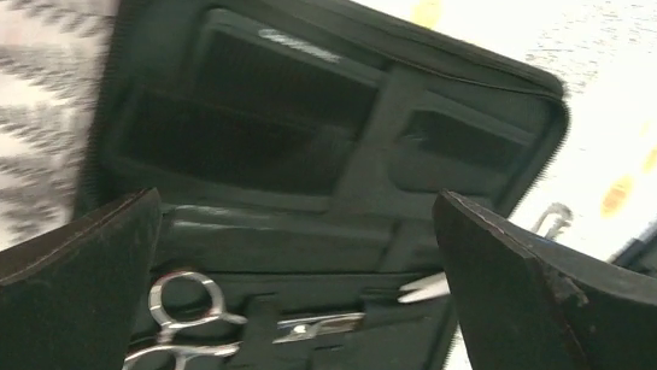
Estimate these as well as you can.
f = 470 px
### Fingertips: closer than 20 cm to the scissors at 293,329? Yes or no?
yes

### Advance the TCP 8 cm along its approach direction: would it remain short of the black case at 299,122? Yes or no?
no

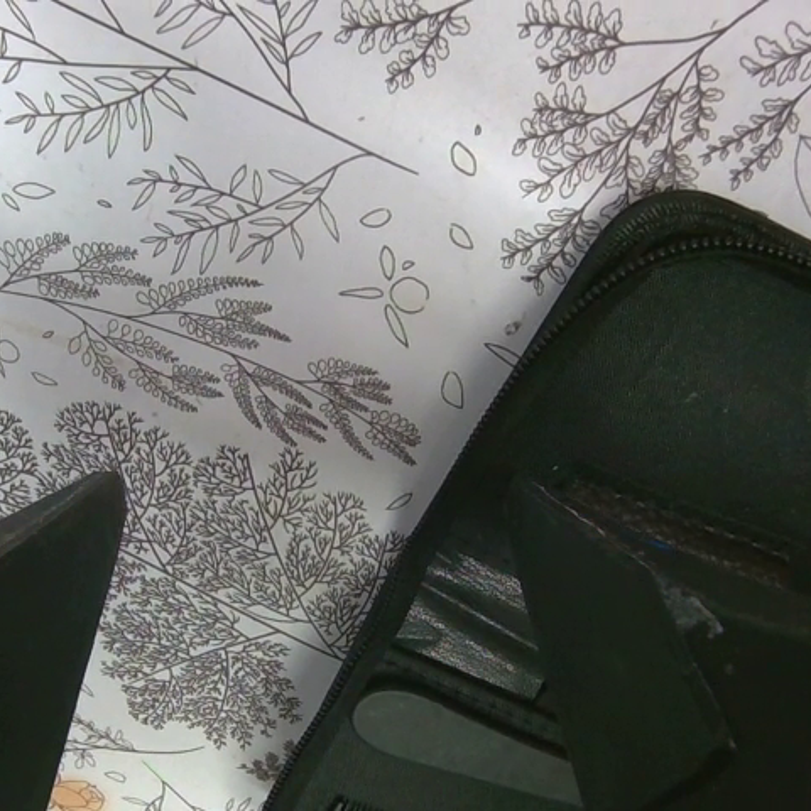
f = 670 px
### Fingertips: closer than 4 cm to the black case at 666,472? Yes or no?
no

